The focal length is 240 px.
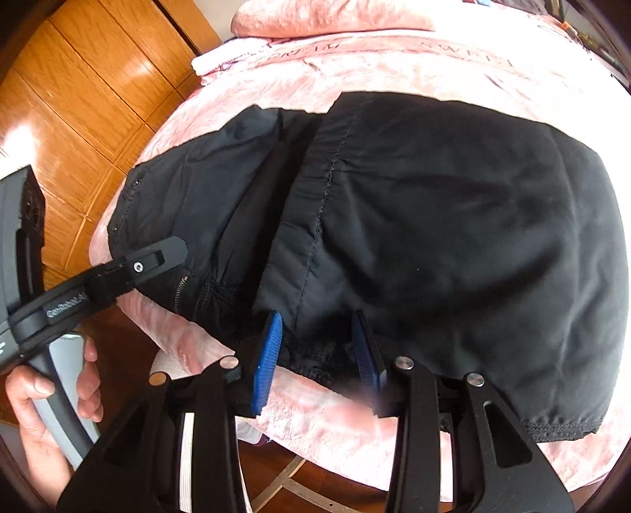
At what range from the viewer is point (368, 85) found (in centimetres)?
25.8

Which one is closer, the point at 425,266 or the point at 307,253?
the point at 425,266

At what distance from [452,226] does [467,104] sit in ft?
0.327

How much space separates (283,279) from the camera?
0.133 m

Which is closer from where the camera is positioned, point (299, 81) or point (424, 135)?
point (424, 135)

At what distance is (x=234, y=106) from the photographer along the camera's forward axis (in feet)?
1.190

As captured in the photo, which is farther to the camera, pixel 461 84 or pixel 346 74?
pixel 346 74

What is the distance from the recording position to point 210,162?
221 mm

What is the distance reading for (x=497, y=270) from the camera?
9.5 cm

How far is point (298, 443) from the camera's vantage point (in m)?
0.133

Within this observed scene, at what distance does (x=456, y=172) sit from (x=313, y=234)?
89 mm

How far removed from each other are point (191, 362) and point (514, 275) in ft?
0.832

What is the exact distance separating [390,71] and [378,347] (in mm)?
363

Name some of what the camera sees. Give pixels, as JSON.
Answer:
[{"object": "wooden wardrobe", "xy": [79, 99]}]

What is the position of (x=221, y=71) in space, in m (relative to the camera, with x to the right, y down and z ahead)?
(-0.323, -0.630, 0.579)

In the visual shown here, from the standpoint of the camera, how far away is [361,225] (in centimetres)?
12.8

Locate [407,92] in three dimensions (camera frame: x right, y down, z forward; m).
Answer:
(0.111, -0.205, 0.230)

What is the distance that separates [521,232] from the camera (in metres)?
0.091
